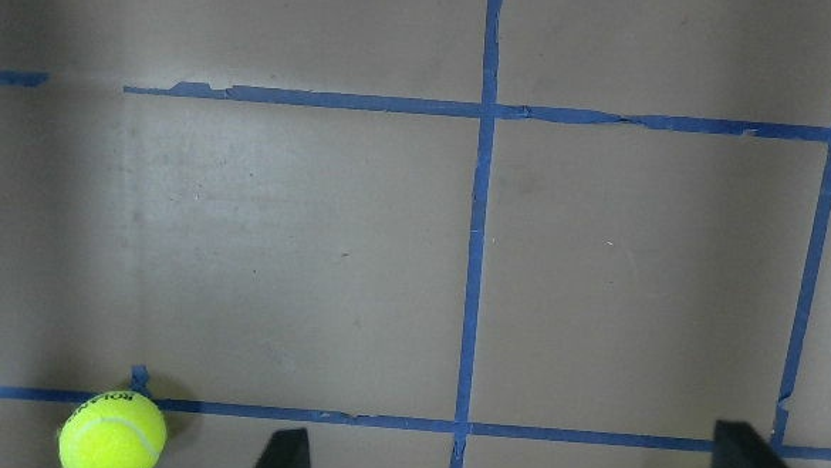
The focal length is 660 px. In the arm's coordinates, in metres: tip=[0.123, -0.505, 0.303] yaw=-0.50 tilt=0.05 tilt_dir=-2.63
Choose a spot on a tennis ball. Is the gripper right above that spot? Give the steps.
Tennis ball: at (115, 435)
Where the gripper would land: (486, 217)
Error right in the picture ~ -0.255 m
Error up in the picture ~ -0.137 m
Picture right, in the arm's axes = (cos(yaw), sin(yaw)) = (cos(-0.50), sin(-0.50)) = (0.878, -0.479)
Picture up, in the arm's axes = (-sin(yaw), cos(yaw)) = (0.479, 0.878)
Move = error right * picture right + error up * picture up = -0.255 * (0.878, -0.479) + (-0.137) * (0.479, 0.878) = (-0.290, 0.002) m
Target = tip + move = (0.123, -0.505) + (-0.290, 0.002) = (-0.167, -0.503) m
Length of the move = sqrt((-0.290)**2 + 0.002**2) = 0.290 m
Lined up (within 0.02 m)? 0.290 >= 0.02, so no
